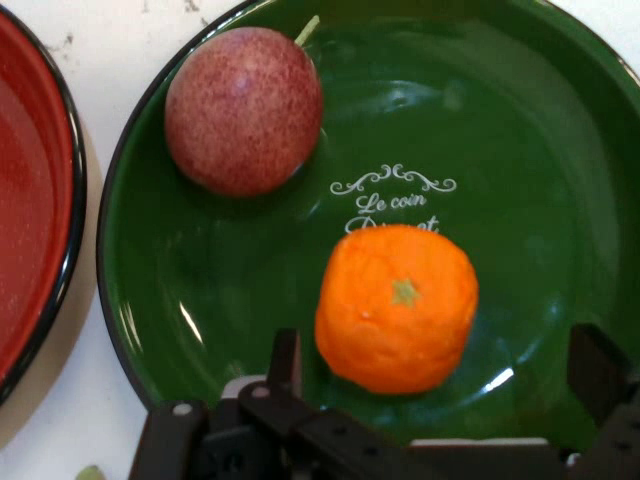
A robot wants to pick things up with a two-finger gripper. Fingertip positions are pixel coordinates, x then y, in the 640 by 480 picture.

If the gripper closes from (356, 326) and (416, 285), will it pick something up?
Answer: No

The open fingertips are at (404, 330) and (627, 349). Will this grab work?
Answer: No

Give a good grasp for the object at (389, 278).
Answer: [[293, 308], [502, 323]]

